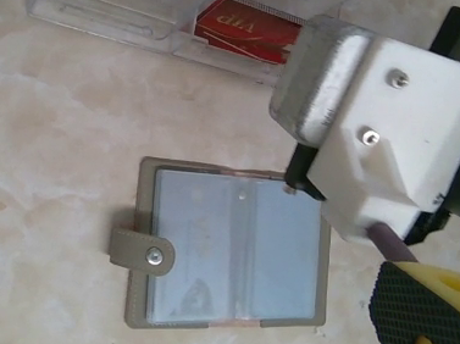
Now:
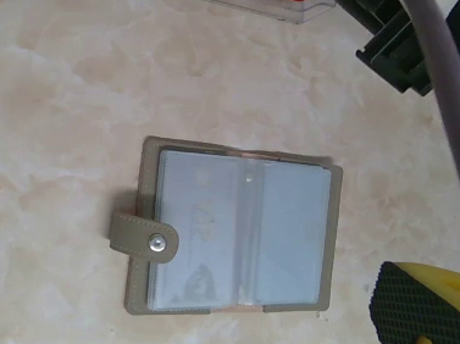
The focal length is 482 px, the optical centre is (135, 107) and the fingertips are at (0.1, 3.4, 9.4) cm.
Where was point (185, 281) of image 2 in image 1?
[183, 295]
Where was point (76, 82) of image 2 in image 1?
[76, 106]
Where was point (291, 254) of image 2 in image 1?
[285, 269]
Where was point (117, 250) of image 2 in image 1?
[117, 264]
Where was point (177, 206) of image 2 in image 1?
[173, 223]
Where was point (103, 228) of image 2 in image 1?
[103, 244]
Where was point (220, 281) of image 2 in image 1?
[217, 295]
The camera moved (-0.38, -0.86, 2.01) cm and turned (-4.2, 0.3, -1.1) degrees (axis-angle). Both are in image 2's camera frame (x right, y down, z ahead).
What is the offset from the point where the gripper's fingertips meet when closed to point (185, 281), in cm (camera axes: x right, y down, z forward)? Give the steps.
Match in image 1: (183, 295)
Lens distortion: small
With the camera's turn undone = (183, 295) rotated by (4.2, -0.3, 1.1) degrees = (176, 256)
Disparity in y = 256 - 281 = -25 px
Pixels from centre = 256 - 107 = 149 px
Depth = (focal length × move down - pixels from centre × move ahead) / disparity = (482 × (-0.86) - 149 × 2.01) / (-25) = (-414.52 - 299.49) / (-25) = -714.01 / (-25) = 28.6 cm
Right of the camera = (x - centre x) × depth / focal length = (185 - 135) × 28.6 / 482 = 3.0 cm
Down from the camera = (y - centre y) × depth / focal length = (281 - 107) × 28.6 / 482 = 10.3 cm
From the fingertips = (right, down, depth) - fingertips = (3.0, 10.3, 28.6) - (0.1, 3.4, 9.4) = (2.9, 6.9, 19.2) cm
Between the fingers? no
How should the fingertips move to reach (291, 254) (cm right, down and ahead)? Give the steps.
Match in image 1: (285, 269)
Lens distortion: small
With the camera's turn undone = (285, 269) rotated by (4.2, -0.3, 1.1) degrees = (276, 233)
Disparity in y = 233 - 254 = -21 px
Pixels from centre = 233 - 107 = 126 px
Depth = (focal length × move down - pixels from centre × move ahead) / disparity = (482 × (-0.86) - 126 × 2.01) / (-21) = (-414.52 - 253.26) / (-21) = -667.78 / (-21) = 31.8 cm
Right of the camera = (x - centre x) × depth / focal length = (291 - 135) × 31.8 / 482 = 10.3 cm
Down from the camera = (y - centre y) × depth / focal length = (254 - 107) × 31.8 / 482 = 9.7 cm
From the fingertips = (right, down, depth) - fingertips = (10.3, 9.7, 31.8) - (0.1, 3.4, 9.4) = (10.2, 6.3, 22.4) cm
Between the fingers? no
